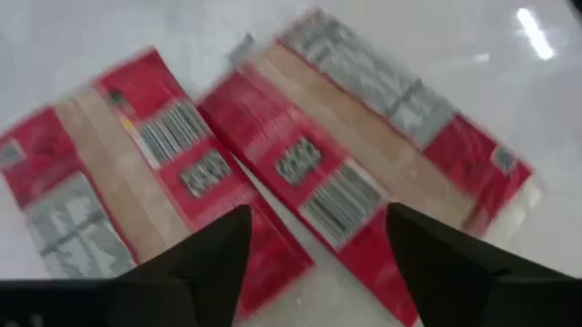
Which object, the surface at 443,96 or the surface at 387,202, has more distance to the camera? the surface at 443,96
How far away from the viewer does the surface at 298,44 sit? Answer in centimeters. 19.3 centimetres
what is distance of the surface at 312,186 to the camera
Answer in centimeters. 15.9 centimetres
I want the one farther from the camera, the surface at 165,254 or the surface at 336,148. the surface at 336,148
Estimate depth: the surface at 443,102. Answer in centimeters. 18.5 centimetres
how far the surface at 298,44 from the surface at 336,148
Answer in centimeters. 7.8 centimetres
